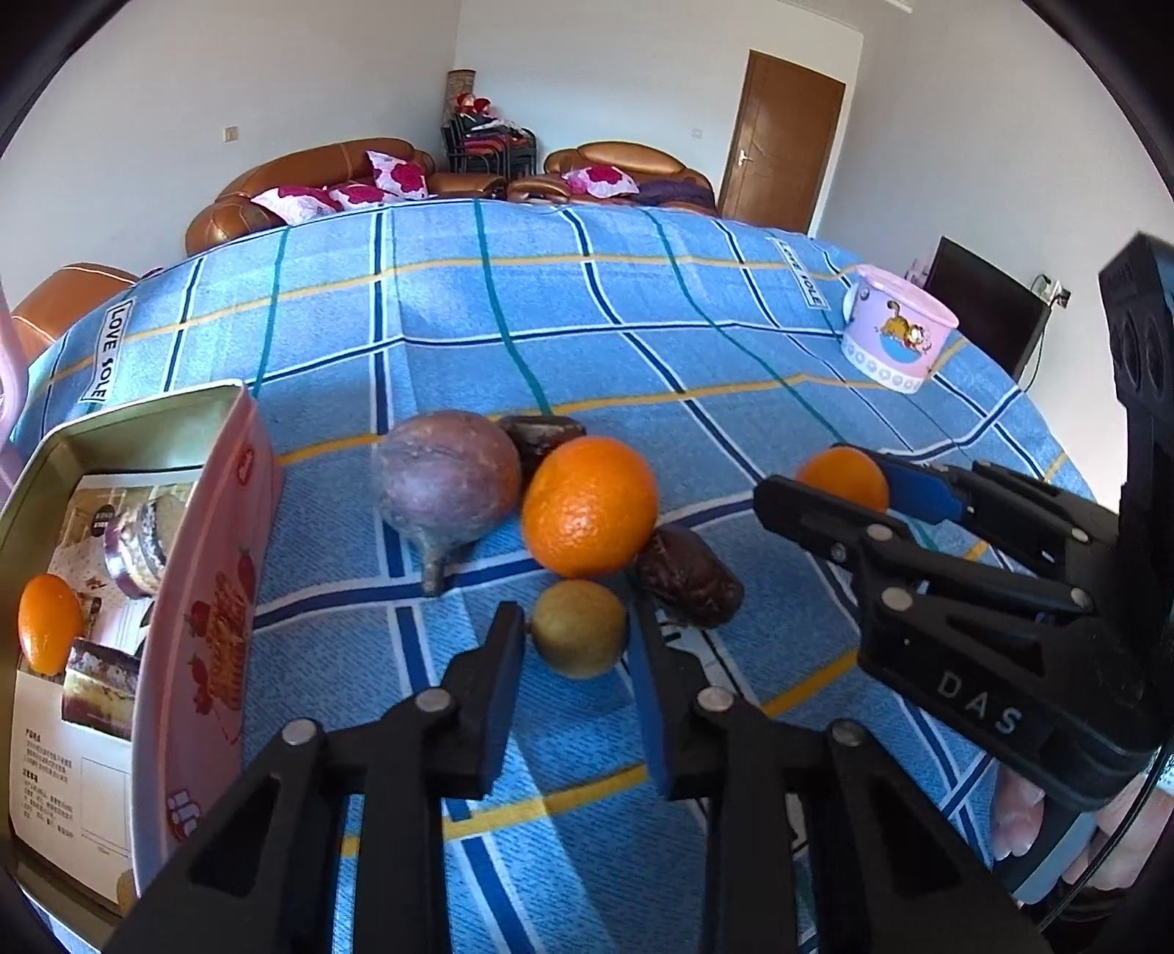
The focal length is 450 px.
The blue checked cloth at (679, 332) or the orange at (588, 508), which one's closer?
orange
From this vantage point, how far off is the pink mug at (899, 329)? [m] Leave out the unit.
0.266
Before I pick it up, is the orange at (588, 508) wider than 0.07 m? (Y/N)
N
